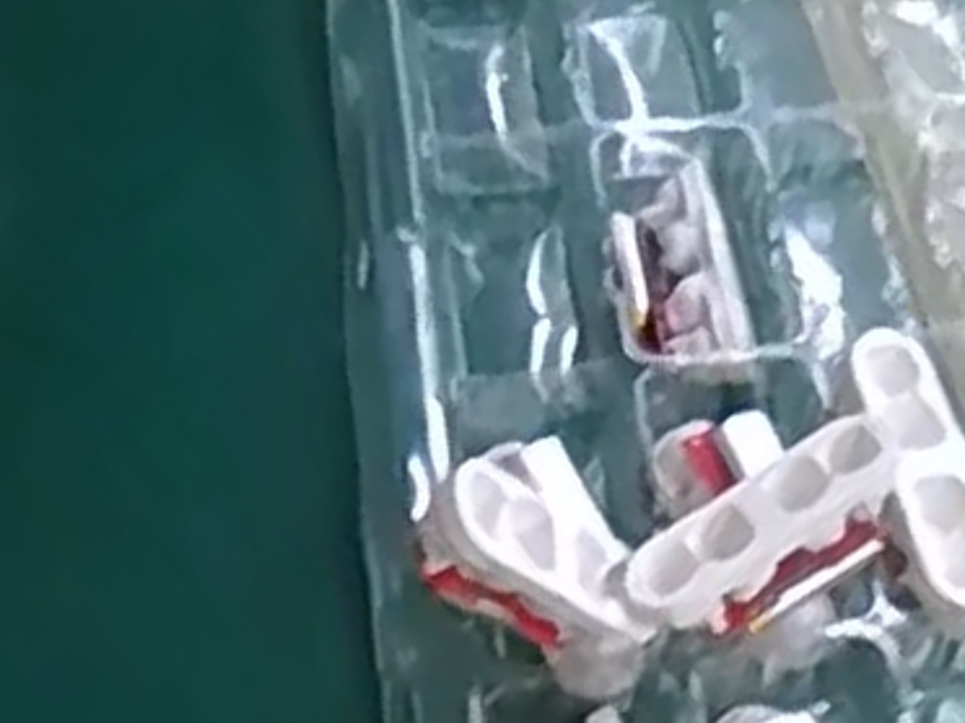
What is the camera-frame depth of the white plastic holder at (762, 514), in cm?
38.3
